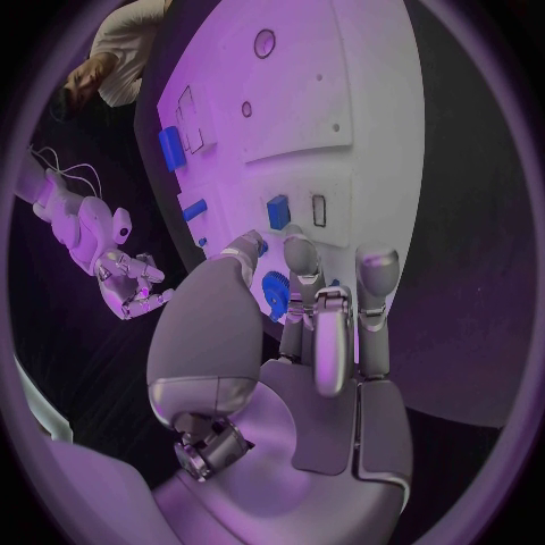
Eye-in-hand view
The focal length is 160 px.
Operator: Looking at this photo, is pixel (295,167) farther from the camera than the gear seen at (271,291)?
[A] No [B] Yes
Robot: [A]
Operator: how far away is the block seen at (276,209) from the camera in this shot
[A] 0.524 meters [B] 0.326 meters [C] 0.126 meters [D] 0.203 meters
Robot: [C]
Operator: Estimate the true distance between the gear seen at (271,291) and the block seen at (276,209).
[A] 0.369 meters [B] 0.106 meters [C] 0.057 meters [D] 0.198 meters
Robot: [B]
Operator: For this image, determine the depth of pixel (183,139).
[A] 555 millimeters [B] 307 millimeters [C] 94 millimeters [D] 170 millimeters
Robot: [D]
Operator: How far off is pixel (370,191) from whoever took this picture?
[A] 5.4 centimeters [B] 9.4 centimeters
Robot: [B]
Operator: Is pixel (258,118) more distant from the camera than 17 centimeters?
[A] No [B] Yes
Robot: [A]
